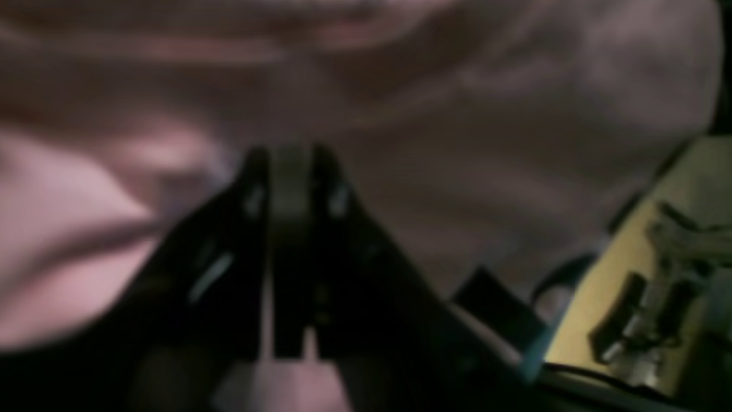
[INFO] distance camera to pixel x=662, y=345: 1.96 meters
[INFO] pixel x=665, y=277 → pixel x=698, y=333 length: 0.27 meters
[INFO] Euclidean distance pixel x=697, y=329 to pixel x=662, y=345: 0.28 meters
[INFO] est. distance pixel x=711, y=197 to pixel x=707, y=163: 0.15 meters
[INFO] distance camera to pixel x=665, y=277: 2.11 meters
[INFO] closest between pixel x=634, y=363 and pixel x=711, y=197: pixel x=634, y=363
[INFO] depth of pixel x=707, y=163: 2.35 meters
